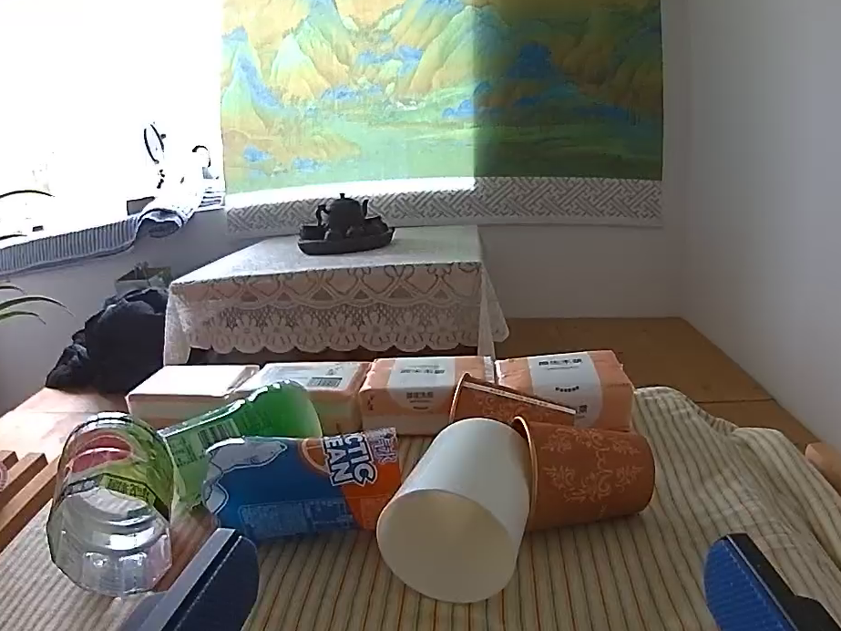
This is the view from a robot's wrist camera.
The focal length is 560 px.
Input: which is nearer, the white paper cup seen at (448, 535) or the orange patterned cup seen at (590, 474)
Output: the white paper cup
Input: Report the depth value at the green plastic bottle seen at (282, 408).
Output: ~39.8 cm
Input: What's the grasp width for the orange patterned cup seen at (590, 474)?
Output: ~5.6 cm
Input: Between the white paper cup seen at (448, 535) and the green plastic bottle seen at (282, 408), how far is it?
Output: ~18.8 cm
